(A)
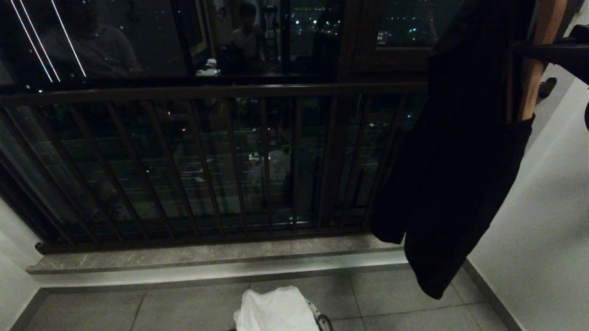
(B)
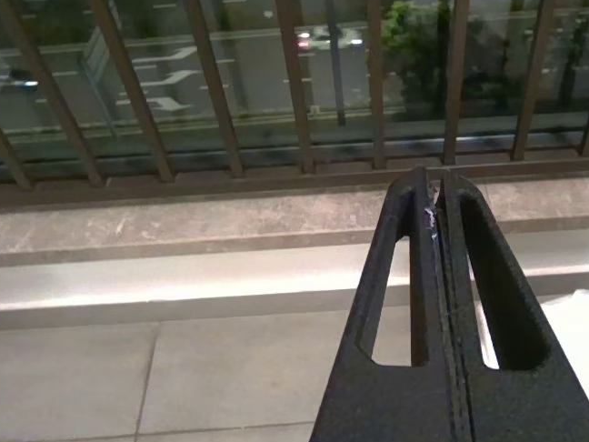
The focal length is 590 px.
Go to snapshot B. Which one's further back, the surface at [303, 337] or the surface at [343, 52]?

The surface at [303, 337]

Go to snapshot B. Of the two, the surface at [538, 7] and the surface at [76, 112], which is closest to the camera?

The surface at [538, 7]

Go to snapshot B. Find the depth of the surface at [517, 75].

Around 0.938 meters

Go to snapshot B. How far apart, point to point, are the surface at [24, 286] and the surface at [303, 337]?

Around 0.548 meters

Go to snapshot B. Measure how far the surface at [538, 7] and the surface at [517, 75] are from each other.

Around 0.130 meters

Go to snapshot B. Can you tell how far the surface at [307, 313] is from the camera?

Around 1.256 meters

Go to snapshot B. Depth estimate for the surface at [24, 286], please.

Around 1.235 meters

